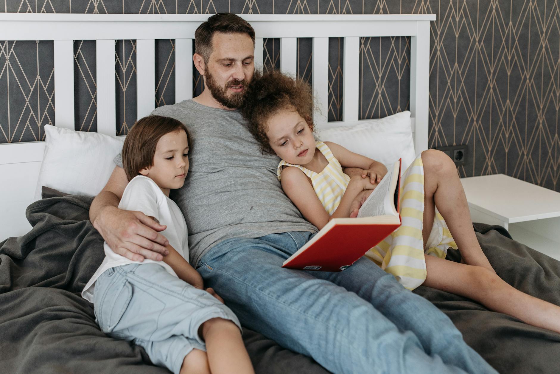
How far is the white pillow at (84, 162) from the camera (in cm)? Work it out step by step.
Edges: (44, 130), (124, 141)
Actual span ≈ 25.5 cm
Span in the image = sqrt((124 - 44)^2 + (141 - 130)^2) = 81 px
Focal length ≈ 500 px
Depth = focal length * actual span / span in the image = 500 * 25.5 / 81 = 157.4 cm
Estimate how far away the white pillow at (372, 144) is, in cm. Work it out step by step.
Edges: (319, 139), (411, 117)
Actual span ≈ 34.7 cm
Span in the image = sqrt((411 - 319)^2 + (139 - 117)^2) = 95 px
Depth = focal length * actual span / span in the image = 500 * 34.7 / 95 = 182.6 cm
